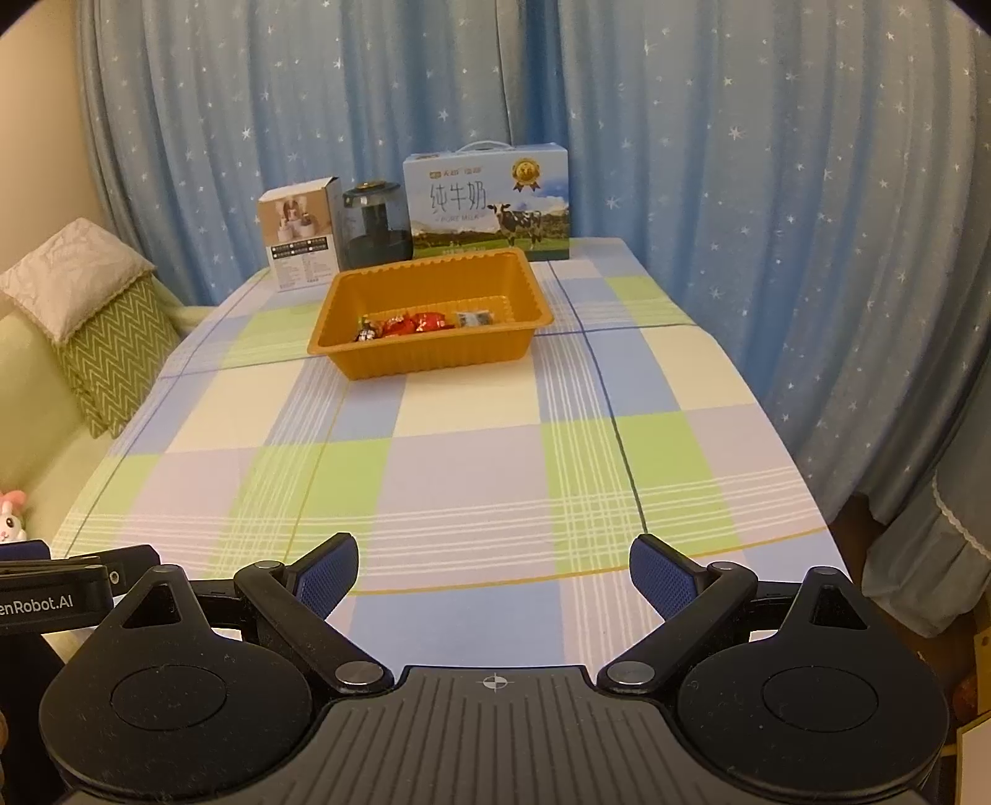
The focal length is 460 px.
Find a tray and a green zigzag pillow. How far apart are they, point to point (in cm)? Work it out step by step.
Tray: pixel (497, 280), depth ~ 64.6 cm
Green zigzag pillow: pixel (111, 361), depth ~ 98.5 cm
Offset in the image plane ~ 111.3 cm
Depth offset = 98.5 - 64.6 = 33.9 cm
Total distance = sqrt(offset in the image plane**2 + depth offset**2) = sqrt(111.3**2 + 33.9**2) = 116.3 cm
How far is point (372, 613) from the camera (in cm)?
30.7
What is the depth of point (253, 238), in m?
1.136
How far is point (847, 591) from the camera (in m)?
0.066
